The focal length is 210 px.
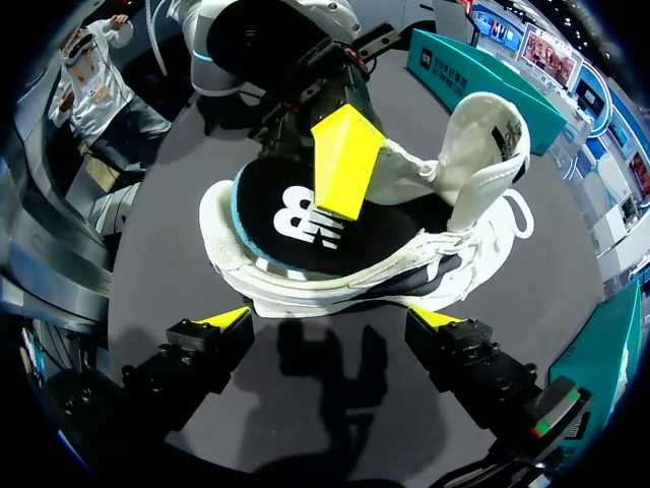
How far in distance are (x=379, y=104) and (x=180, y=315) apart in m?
0.452

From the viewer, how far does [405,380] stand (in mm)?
155

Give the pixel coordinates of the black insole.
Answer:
(295, 229)

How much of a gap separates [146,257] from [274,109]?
0.247 meters

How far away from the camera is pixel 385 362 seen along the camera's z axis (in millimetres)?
165

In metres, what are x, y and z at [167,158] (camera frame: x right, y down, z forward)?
(-0.295, -0.138, 0.291)

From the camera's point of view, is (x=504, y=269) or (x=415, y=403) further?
(x=504, y=269)

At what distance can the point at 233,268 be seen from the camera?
10.3cm

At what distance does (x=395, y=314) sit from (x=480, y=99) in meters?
0.184

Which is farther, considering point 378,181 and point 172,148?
point 172,148

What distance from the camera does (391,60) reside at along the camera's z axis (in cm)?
50.1

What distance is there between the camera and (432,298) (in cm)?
16.7

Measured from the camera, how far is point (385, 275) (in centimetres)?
10.7

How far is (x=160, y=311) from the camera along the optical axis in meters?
0.178

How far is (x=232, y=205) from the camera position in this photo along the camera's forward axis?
0.101m

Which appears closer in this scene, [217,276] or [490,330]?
[490,330]

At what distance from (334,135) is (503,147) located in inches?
3.77

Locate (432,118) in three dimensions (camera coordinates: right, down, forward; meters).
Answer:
(0.195, -0.221, 0.334)
